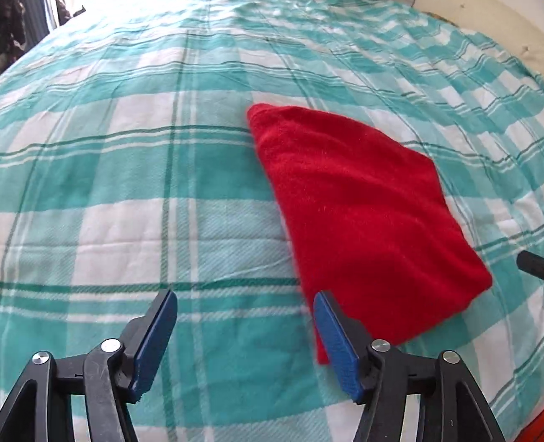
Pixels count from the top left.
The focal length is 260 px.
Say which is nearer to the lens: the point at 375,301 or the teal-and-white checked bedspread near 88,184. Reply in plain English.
In the depth comparison of the point at 375,301 and the teal-and-white checked bedspread near 88,184, the closer one is the point at 375,301.
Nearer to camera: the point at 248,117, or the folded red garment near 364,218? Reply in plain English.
Measured from the camera, the closer of the point at 248,117 and the folded red garment near 364,218 is the folded red garment near 364,218.
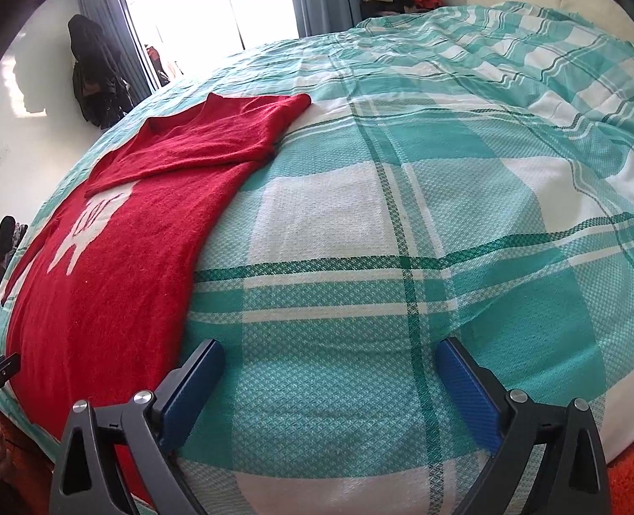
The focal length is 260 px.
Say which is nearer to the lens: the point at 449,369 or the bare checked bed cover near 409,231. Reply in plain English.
In the depth comparison of the point at 449,369 and the bare checked bed cover near 409,231, the closer one is the point at 449,369.
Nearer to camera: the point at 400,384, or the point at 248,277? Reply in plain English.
Measured from the camera, the closer of the point at 400,384 and the point at 248,277 is the point at 400,384.
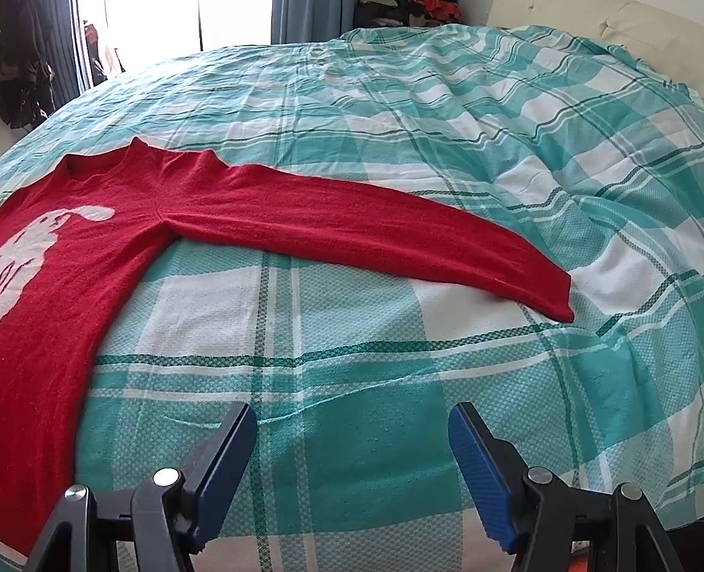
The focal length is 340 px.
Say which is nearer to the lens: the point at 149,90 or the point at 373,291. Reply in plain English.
In the depth comparison of the point at 149,90 and the point at 373,291, the closer one is the point at 373,291.
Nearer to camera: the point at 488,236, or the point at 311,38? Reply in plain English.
Measured from the camera, the closer of the point at 488,236 and the point at 311,38 is the point at 488,236.
